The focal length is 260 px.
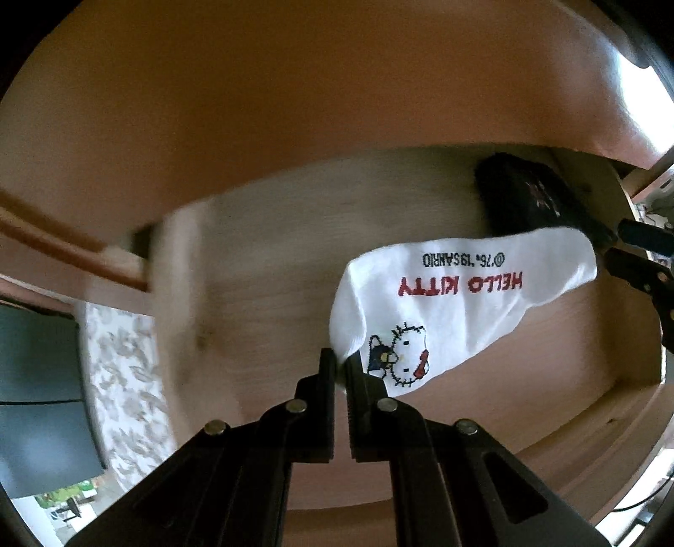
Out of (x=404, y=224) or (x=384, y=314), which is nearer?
(x=384, y=314)

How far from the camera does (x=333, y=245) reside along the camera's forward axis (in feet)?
0.530

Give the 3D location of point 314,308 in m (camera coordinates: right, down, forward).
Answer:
(-0.013, 0.012, 0.156)

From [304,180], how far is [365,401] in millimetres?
150

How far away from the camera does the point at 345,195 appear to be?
16.7 centimetres

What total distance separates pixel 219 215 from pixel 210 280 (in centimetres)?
4.9

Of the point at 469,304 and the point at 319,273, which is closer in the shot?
the point at 469,304

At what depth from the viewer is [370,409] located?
0.072m

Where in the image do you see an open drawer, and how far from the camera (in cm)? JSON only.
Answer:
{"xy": [270, 269], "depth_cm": 16.2}

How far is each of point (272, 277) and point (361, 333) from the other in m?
0.082

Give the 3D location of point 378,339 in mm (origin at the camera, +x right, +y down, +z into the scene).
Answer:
(18, 21, 105)

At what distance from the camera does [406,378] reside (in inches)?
4.26

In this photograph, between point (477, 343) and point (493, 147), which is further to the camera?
point (493, 147)

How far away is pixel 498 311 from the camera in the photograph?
10.6cm

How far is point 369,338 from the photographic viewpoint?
10.5 centimetres

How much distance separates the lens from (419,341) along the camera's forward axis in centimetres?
10.6

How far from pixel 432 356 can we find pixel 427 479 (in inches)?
2.86

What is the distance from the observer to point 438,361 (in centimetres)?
10.9

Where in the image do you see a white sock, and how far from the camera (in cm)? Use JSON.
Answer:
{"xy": [459, 303], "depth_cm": 10.4}
